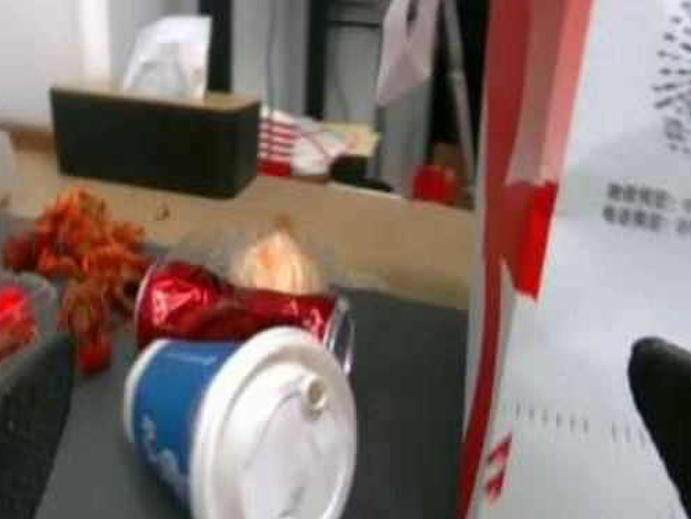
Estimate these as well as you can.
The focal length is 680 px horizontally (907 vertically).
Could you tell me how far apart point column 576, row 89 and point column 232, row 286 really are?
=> ~28.9 centimetres
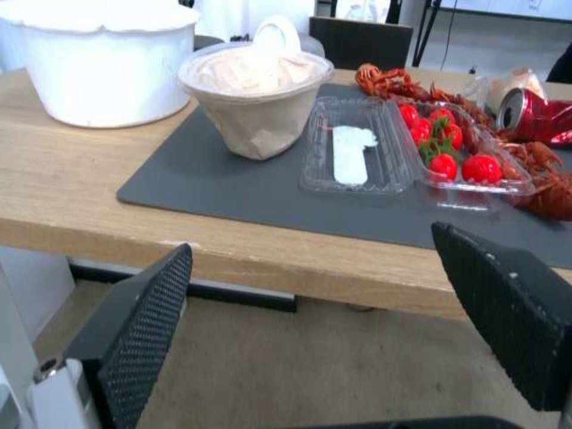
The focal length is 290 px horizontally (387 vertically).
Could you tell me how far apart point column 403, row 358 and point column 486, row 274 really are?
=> ~118.4 centimetres
